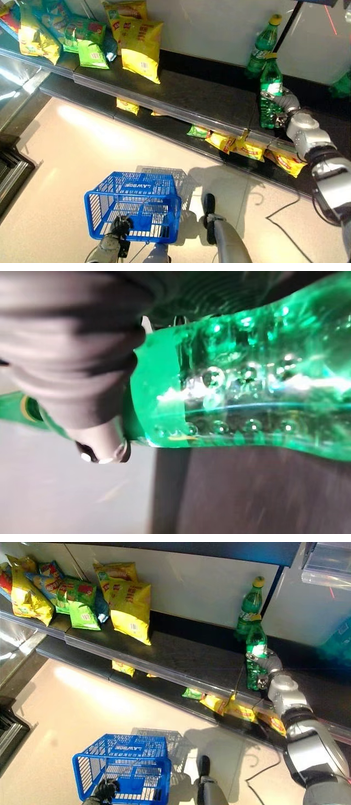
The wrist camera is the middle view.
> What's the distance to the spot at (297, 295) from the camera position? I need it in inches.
3.3
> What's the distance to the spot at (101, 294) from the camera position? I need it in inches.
2.6
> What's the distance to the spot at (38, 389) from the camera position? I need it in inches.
3.7
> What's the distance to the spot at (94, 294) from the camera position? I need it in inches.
2.6
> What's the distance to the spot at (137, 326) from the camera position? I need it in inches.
3.0
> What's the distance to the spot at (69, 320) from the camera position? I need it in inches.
2.7
